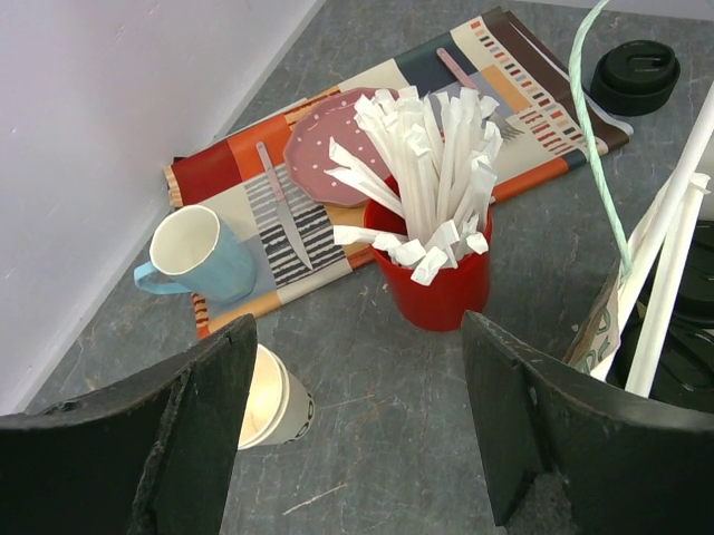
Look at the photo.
> What's the depth to the cream-white paper cup at (x=271, y=398)?
a: 61.3 cm b: 35.1 cm
b
> Given the surface at (x=693, y=187) and the surface at (x=534, y=104), return the one closer to the camera.
a: the surface at (x=693, y=187) b: the surface at (x=534, y=104)
a
> Estimate how far from the lens the surface at (x=57, y=39) is.
a: 208.6 cm b: 99.9 cm c: 47.8 cm d: 435.7 cm
c
> Does the gap between the lens and the surface at (x=68, y=172) exceed 30 cm?
a: Yes b: No
a
> How much depth separates the surface at (x=113, y=499) from the surface at (x=5, y=183)?
a: 21.8 cm b: 41.5 cm
b
